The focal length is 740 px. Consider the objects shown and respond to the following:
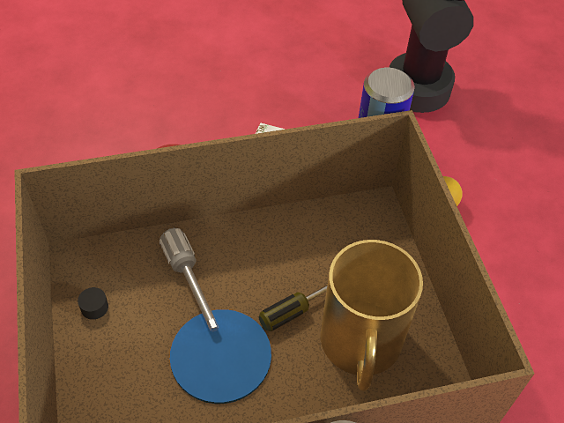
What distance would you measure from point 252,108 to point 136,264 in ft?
0.867

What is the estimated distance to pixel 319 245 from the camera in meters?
0.799

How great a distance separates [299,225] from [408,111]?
172 mm

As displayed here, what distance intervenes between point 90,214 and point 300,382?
0.279 meters

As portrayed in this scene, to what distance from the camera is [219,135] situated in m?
0.896

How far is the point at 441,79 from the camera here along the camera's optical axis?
91.5 cm

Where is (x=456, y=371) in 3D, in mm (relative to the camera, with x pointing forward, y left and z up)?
(715, -170, -155)

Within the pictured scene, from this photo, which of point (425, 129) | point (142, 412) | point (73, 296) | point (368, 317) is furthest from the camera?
point (425, 129)

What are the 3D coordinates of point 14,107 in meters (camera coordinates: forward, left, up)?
(0.916, 0.333, 0.130)

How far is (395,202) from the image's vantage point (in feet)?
2.749

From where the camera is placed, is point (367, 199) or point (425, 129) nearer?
point (367, 199)

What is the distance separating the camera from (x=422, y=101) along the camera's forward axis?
90.9 cm

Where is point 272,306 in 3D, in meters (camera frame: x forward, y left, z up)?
(0.728, 0.009, -0.094)

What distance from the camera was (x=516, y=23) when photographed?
40.96 inches

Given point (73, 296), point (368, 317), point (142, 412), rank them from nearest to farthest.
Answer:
1. point (368, 317)
2. point (142, 412)
3. point (73, 296)

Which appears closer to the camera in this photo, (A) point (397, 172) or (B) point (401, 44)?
(A) point (397, 172)

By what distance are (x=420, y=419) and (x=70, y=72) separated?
628 mm

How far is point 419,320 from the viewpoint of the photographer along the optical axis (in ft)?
2.452

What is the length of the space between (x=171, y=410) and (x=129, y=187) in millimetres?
226

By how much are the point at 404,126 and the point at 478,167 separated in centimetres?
15.3

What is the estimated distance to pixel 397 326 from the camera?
638 millimetres

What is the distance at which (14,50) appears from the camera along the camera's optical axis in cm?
97.8

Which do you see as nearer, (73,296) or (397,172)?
(73,296)
